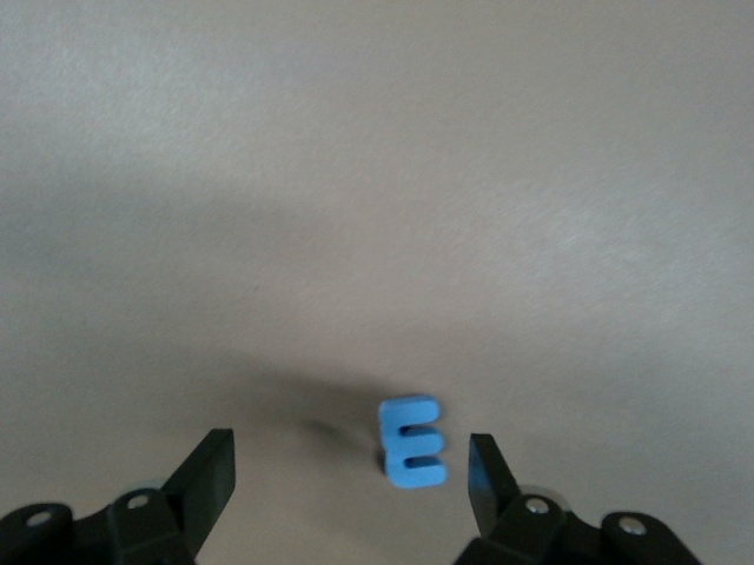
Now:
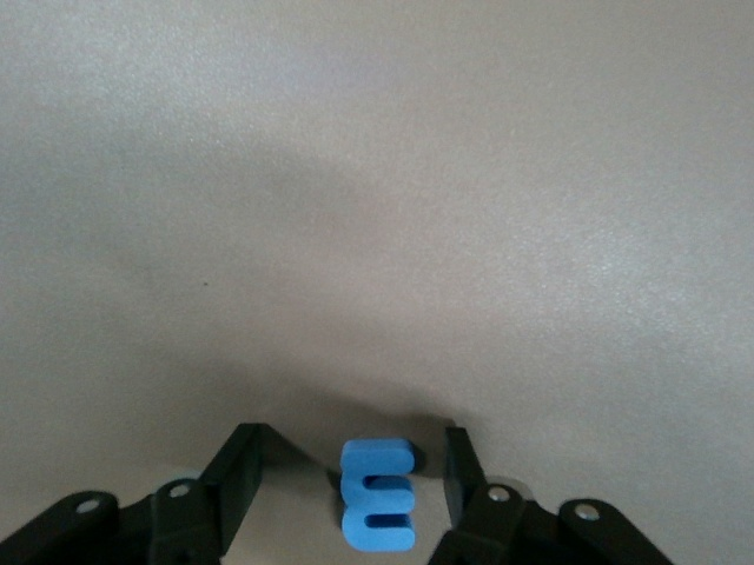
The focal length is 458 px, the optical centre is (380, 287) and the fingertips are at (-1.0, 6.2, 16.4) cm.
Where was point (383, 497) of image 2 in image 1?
[417, 442]
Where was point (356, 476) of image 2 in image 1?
[392, 427]
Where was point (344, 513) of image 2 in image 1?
[385, 458]
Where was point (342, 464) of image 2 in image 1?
[379, 419]
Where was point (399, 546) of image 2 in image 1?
[433, 481]
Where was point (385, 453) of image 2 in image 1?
[415, 407]
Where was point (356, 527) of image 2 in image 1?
[396, 469]
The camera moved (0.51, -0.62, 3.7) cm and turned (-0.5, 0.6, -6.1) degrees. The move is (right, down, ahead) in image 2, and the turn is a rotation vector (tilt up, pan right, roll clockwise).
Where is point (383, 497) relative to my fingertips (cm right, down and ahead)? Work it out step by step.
Match in image 1: (417, 442)
Lens distortion: small
With the camera's turn undone = (417, 442) rotated by (0.5, -0.6, 6.1) degrees = (396, 440)
Shift in y = 440 - 497 = -57 px
Pixels from centre = 440 - 287 = 153 px
Depth = (focal length · move down - pixels from centre · move ahead) / shift = (458 · (-0.62) - 153 · 3.7) / (-57) = (-283.96 - 566.1) / (-57) = -850.06 / (-57) = 14.9 cm
Right of the camera = (x - centre x) · depth / focal length = (383 - 380) · 14.9 / 458 = 0.1 cm
Down from the camera = (y - centre y) · depth / focal length = (497 - 287) · 14.9 / 458 = 6.8 cm
Offset = (right, down, depth) - fingertips = (0.1, 6.8, 14.9) - (-1.0, 6.2, 16.4) = (1.1, 0.6, -1.5) cm
Would closing now pinch that exact spot? yes
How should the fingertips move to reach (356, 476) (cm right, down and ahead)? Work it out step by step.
Match in image 1: (392, 427)
Lens distortion: small
With the camera's turn undone = (392, 427) rotated by (0.5, -0.6, 6.1) degrees = (372, 423)
Shift in y = 423 - 476 = -53 px
Pixels from centre = 423 - 287 = 136 px
Depth = (focal length · move down - pixels from centre · move ahead) / shift = (458 · (-0.62) - 136 · 3.7) / (-53) = (-283.96 - 503.2) / (-53) = -787.16 / (-53) = 14.9 cm
Right of the camera = (x - centre x) · depth / focal length = (356 - 380) · 14.9 / 458 = -0.8 cm
Down from the camera = (y - centre y) · depth / focal length = (476 - 287) · 14.9 / 458 = 6.1 cm
Offset = (right, down, depth) - fingertips = (-0.8, 6.1, 14.9) - (-1.0, 6.2, 16.4) = (0.2, -0.1, -1.5) cm
Would closing now pinch that exact spot? yes
